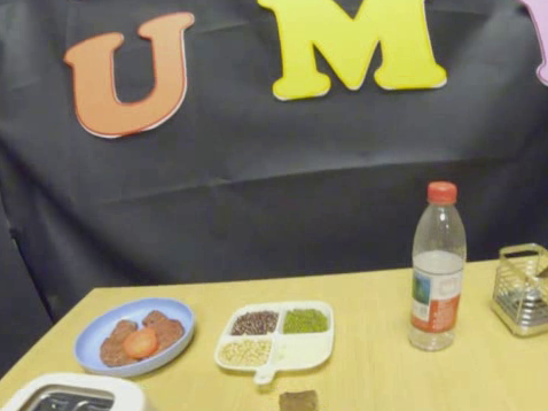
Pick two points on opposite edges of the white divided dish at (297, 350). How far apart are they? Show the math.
True size ≈ 16.3 cm
Opposite edges: (216, 348), (333, 339)
Apparent size = sqrt((333 - 216)^2 + (348 - 339)^2) = 117 px
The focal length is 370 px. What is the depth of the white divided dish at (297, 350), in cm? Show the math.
Distance from the camera = focal length * true size / apparent size = 370 * 16.3 / 117 = 51.5 cm
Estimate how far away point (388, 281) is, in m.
0.65
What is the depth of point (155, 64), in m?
0.63
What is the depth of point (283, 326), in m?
0.53
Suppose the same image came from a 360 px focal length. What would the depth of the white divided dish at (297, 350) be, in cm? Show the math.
Distance from the camera = focal length * true size / apparent size = 360 * 16.3 / 117 = 50.2 cm
